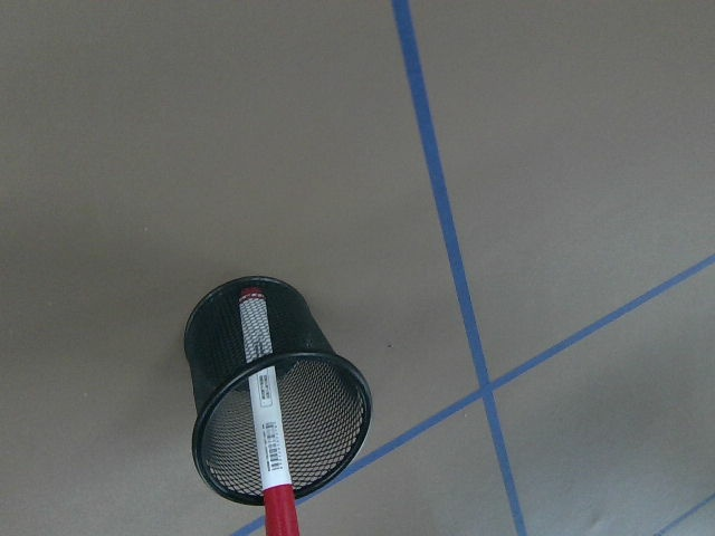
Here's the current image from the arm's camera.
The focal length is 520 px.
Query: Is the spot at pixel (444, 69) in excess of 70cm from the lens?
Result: No.
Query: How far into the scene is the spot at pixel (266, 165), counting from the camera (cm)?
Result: 31.0
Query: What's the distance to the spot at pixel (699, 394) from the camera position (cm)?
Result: 58.7
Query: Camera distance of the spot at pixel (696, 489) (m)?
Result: 0.676
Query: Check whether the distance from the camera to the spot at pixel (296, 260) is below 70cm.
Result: Yes.
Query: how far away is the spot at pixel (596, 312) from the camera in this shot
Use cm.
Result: 46.8
